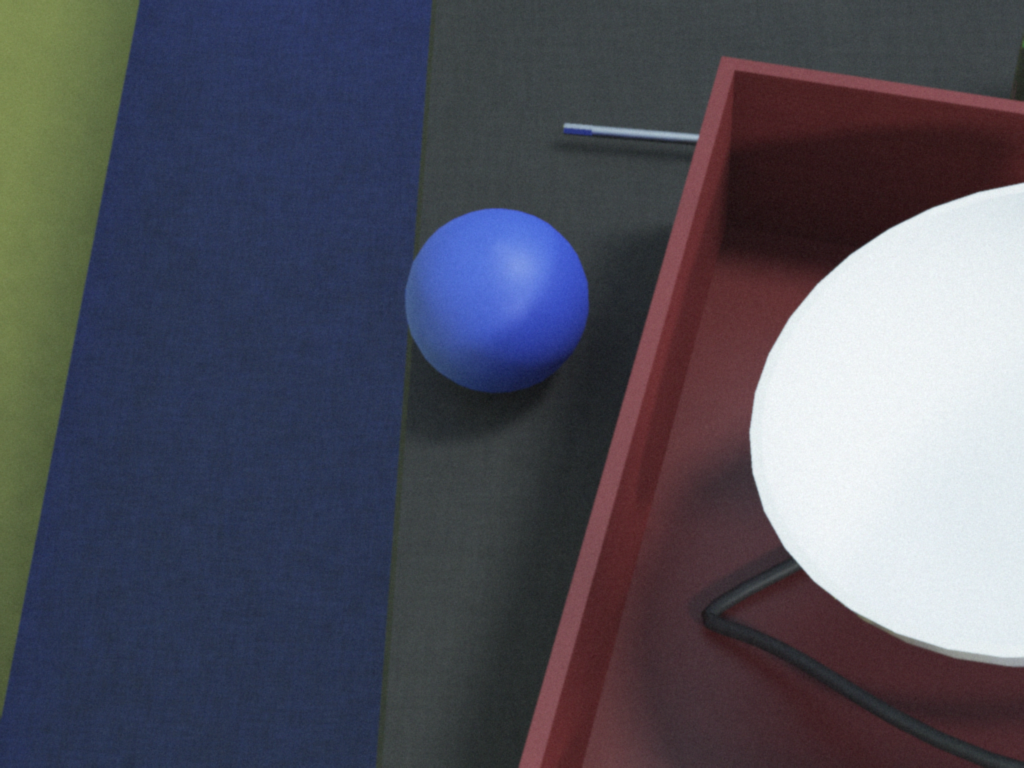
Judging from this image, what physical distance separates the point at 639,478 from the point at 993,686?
0.379ft

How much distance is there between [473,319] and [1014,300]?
15.6 centimetres

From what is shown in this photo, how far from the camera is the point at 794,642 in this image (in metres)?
0.604

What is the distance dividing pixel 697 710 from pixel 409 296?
0.153 meters

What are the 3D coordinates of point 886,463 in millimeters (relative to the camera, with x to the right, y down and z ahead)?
(103, 22, 581)

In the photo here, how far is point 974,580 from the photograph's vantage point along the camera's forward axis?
0.553m

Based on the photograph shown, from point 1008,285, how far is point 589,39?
0.728ft

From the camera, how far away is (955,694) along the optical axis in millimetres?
592

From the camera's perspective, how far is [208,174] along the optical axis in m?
1.705

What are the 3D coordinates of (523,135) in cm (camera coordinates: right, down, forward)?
(0.4, -8.6, 73.2)

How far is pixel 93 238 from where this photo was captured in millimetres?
1668

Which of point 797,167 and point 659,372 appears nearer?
point 659,372

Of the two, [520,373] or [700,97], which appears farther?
[700,97]

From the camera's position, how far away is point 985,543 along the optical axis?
1.834ft

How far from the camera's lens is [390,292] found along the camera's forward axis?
5.323 ft

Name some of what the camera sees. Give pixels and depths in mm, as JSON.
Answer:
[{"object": "ball", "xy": [496, 300], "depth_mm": 623}]

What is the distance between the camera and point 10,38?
1.444m
